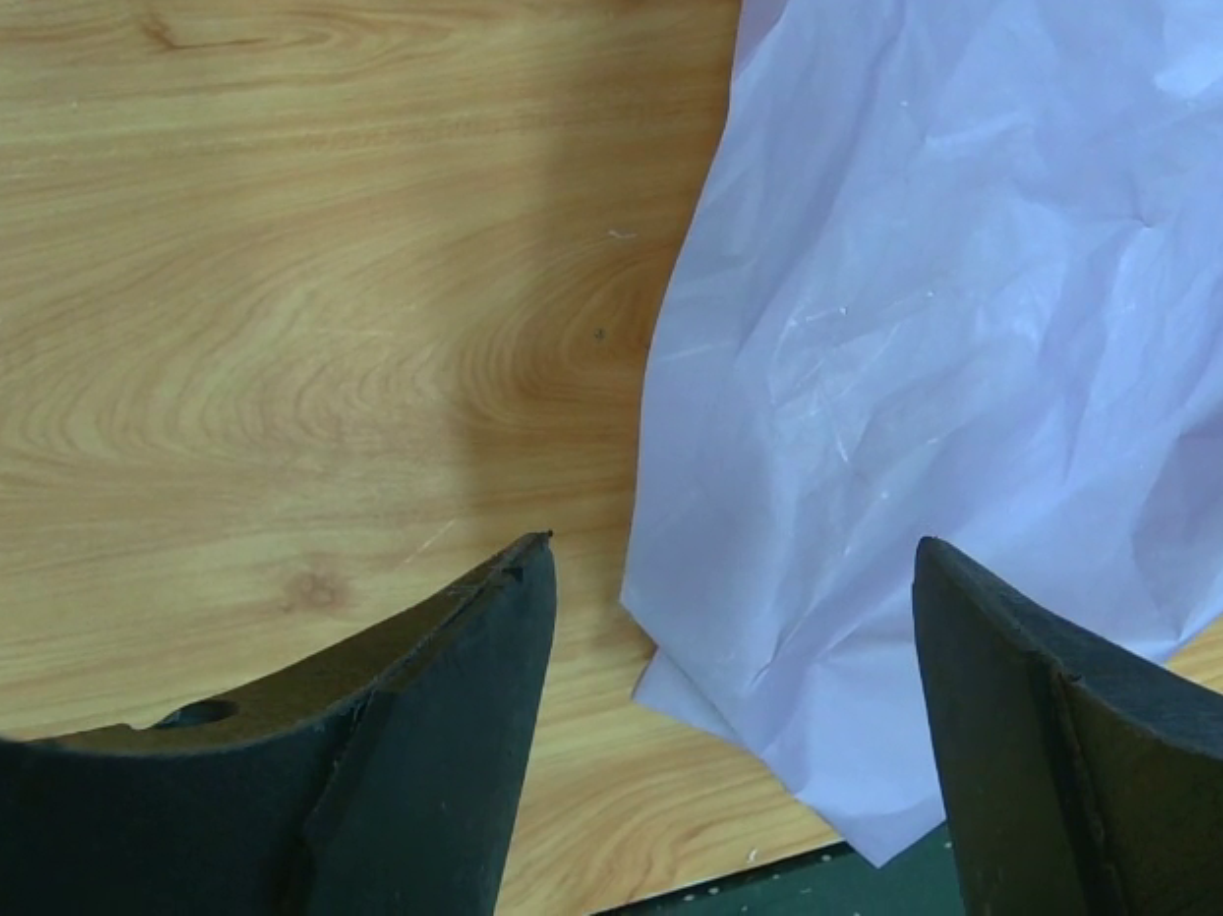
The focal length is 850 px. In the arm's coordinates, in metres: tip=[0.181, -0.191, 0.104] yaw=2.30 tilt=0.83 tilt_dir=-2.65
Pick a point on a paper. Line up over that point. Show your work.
Paper: pixel (1125, 232)
Going straight down, the gripper lands at: (694, 523)
Error right in the image ≈ 0.107 m
Error up in the image ≈ 0.068 m
Image right, in the arm's axes = (cos(yaw), sin(yaw)) = (cos(2.30), sin(2.30)) = (-0.666, 0.746)
Image up, in the arm's axes = (-sin(yaw), cos(yaw)) = (-0.746, -0.666)
Move = error right · image right + error up · image up = 0.107 · (-0.666, 0.746) + 0.068 · (-0.746, -0.666) = (-0.122, 0.035) m
New position = tip + move = (0.181, -0.191) + (-0.122, 0.035) = (0.059, -0.156) m
Distance to move = √((-0.122)² + 0.035²) = 0.127 m
Lined up before the move (within 0.02 m)? 0.127 ≥ 0.02, so no
